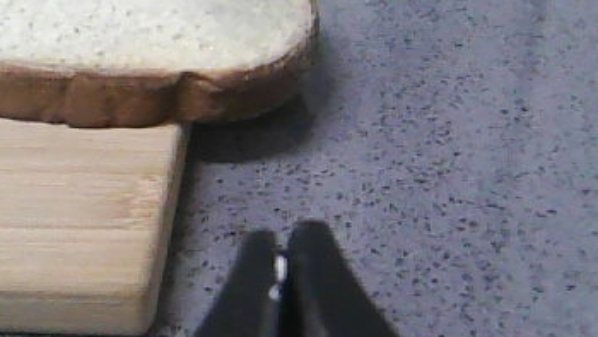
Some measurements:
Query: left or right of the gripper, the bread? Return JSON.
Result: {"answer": "left"}
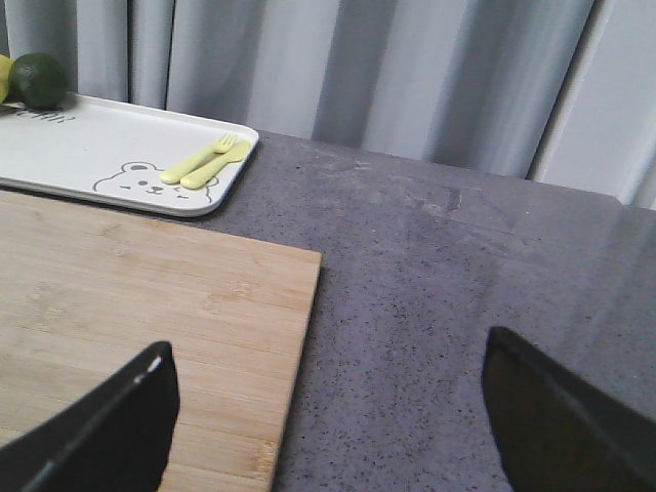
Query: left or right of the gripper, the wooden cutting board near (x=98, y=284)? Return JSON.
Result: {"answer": "left"}
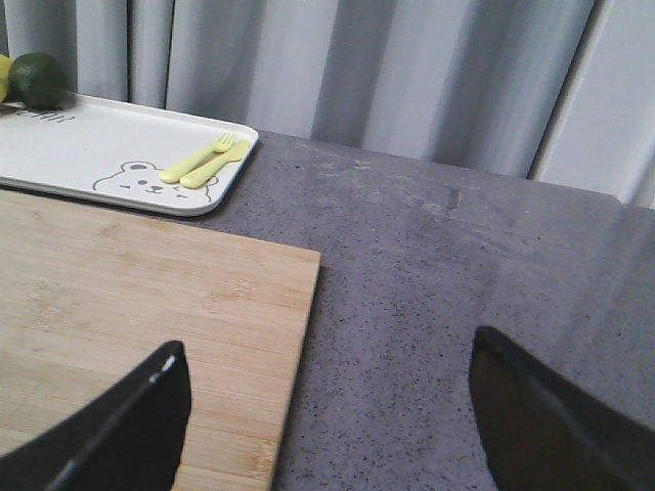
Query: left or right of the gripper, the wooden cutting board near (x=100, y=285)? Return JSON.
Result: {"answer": "left"}
